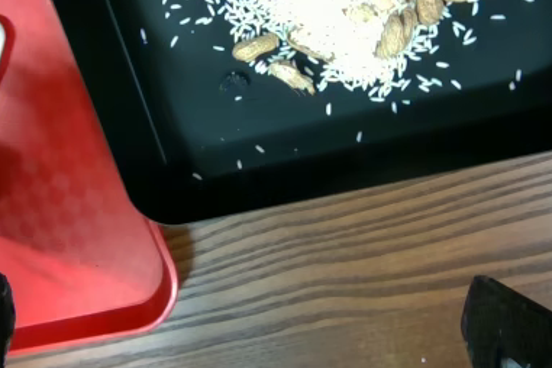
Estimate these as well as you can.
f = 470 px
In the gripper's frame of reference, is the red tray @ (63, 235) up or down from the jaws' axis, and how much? Down 0.133 m.
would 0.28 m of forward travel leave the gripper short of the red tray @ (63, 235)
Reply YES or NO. NO.
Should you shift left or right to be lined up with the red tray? left
